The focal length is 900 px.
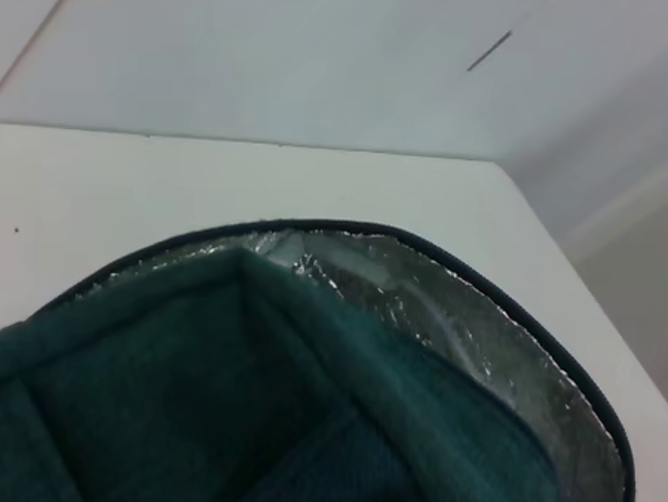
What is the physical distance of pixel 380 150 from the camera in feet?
2.50

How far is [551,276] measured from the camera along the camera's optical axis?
87.4cm

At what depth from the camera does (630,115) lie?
1.02 meters

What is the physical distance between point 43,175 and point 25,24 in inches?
3.55

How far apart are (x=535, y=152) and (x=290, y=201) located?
43.3cm

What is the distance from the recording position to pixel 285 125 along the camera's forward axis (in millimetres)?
634

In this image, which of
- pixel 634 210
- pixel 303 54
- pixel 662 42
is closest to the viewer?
pixel 303 54

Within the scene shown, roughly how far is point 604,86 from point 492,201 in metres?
0.16

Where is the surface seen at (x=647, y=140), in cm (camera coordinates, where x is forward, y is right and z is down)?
(115.0, 38.5, -13.7)

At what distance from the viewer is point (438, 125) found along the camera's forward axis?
777 millimetres

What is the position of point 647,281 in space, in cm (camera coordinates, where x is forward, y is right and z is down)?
(160.3, 53.4, 5.1)

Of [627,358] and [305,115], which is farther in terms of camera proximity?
[627,358]

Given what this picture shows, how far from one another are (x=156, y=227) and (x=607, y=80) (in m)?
0.54

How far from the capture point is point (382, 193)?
2.389 feet

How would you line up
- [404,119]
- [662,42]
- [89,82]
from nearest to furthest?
[89,82] < [404,119] < [662,42]

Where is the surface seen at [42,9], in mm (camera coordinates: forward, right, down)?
(403, -133, -110)

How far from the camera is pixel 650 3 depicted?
0.76m

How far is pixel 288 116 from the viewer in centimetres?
62.3

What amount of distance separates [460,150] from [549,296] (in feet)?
0.52

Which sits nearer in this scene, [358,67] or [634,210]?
[358,67]

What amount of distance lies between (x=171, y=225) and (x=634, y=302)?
1.26 meters

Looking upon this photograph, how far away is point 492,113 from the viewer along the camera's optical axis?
0.81 metres

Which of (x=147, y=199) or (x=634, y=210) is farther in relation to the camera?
(x=634, y=210)
